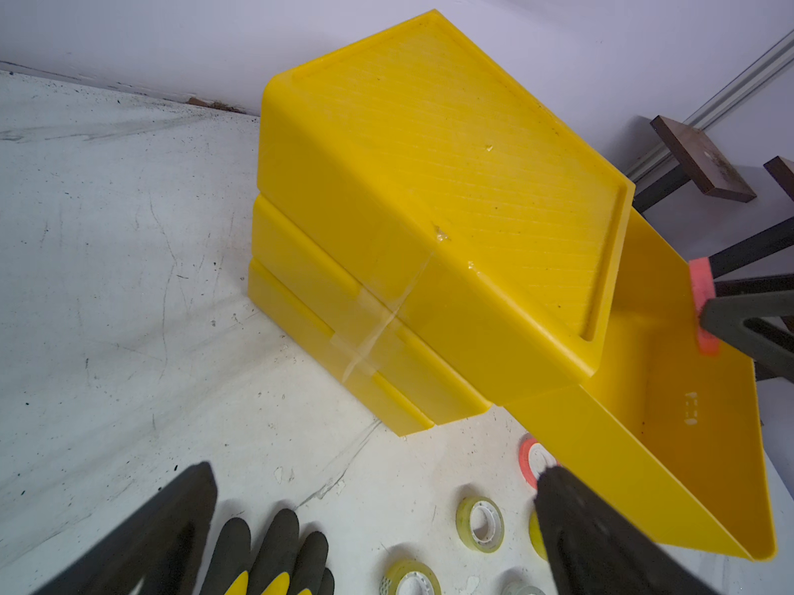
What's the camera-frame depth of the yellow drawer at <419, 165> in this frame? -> Measured from the camera, the yellow drawer at <419, 165> is 17.8 centimetres away.
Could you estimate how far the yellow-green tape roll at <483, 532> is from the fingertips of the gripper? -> The Euclidean distance from the gripper fingertips to the yellow-green tape roll at <483, 532> is 30.0 centimetres.
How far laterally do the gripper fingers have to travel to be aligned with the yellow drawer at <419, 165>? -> Lining my fingers up with the yellow drawer at <419, 165> takes a sideways move of 2.1 centimetres to the right.
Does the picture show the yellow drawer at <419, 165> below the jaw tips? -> No.
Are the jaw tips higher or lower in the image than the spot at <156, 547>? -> In the image, the jaw tips appear higher than the spot at <156, 547>.
